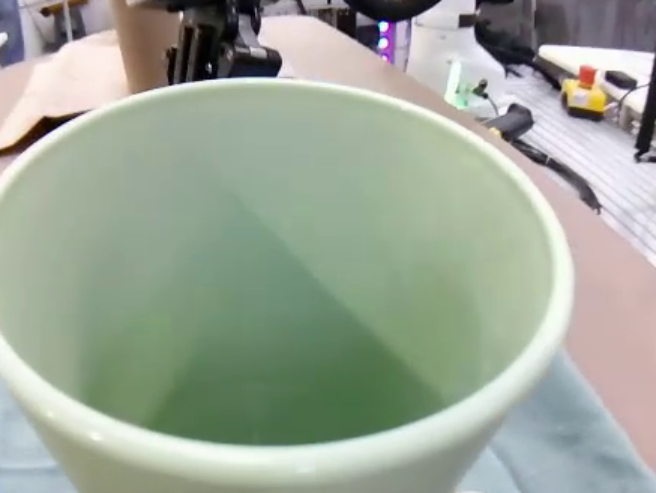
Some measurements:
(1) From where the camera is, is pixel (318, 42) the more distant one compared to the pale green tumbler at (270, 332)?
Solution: yes
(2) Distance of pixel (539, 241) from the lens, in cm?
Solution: 7.8
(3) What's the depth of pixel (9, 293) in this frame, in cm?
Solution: 7.1
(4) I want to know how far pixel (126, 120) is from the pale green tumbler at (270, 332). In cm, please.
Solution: 6.3
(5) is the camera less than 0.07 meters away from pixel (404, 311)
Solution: no
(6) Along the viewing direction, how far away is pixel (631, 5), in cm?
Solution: 298.6
